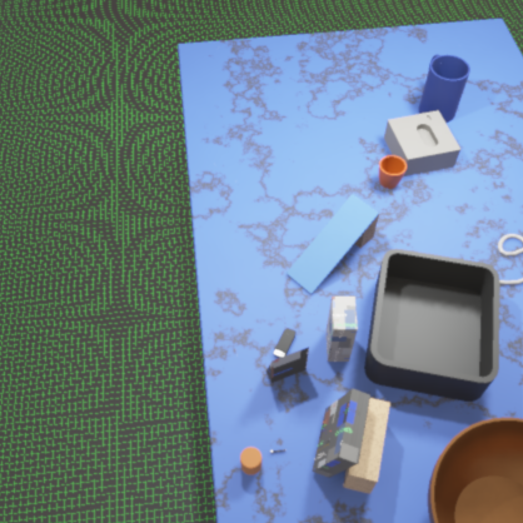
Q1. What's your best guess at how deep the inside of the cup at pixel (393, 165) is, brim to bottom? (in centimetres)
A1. 3.7 centimetres

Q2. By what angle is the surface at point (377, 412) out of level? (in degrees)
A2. 0 deg

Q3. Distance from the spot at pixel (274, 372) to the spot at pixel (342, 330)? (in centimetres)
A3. 11.1 centimetres

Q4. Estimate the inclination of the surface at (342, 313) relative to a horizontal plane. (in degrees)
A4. 0 deg

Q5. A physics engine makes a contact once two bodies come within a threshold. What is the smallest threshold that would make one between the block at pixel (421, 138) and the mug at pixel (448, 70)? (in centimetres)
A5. 1.5 centimetres

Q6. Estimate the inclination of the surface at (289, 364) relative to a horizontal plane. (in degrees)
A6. 90 deg

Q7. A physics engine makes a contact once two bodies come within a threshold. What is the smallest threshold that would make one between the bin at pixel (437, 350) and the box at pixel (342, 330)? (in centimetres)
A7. 2.2 centimetres

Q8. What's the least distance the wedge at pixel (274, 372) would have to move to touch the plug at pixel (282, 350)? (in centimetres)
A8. 0.9 centimetres

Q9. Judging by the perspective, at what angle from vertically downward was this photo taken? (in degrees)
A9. 35 deg

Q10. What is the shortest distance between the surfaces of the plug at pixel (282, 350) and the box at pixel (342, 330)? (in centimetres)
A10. 4.5 centimetres

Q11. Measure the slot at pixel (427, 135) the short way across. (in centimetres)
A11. 2.6 centimetres

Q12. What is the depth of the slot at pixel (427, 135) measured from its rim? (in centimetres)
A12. 1.2 centimetres

